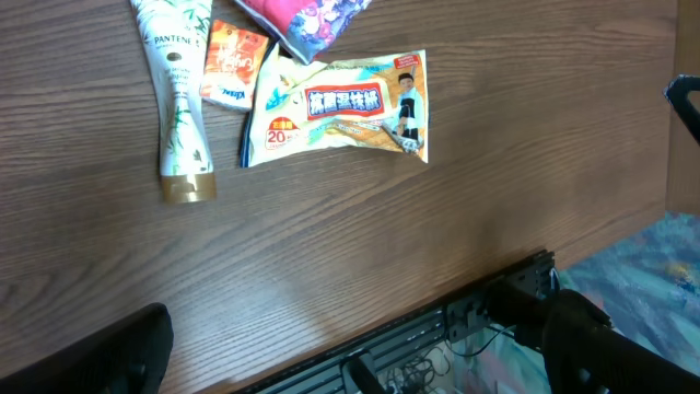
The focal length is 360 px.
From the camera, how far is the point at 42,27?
0.301m

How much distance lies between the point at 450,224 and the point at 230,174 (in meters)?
0.323

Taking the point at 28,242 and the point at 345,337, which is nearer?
the point at 28,242

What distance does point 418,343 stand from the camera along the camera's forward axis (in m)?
0.518

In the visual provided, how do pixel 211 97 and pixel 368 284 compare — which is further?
pixel 368 284

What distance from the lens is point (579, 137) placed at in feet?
2.073

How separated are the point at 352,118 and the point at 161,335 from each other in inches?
12.45

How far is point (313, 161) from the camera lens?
0.426m

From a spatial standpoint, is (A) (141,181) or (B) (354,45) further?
(B) (354,45)

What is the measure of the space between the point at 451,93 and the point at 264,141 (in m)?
0.277

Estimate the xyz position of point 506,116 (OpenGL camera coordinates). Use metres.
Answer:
(0.241, 0.126, -0.548)

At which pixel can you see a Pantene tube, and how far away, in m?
[181, 108], 0.308 m

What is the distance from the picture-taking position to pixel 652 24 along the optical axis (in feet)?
2.205

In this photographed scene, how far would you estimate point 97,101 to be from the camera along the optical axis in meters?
0.326

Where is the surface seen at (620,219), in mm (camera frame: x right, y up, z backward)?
(560, -45, -732)

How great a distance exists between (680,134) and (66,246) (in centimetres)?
107.3

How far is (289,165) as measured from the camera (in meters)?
0.414

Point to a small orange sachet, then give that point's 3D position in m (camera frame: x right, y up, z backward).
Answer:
[232, 64], at (-0.116, 0.130, -0.344)

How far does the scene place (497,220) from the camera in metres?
0.576
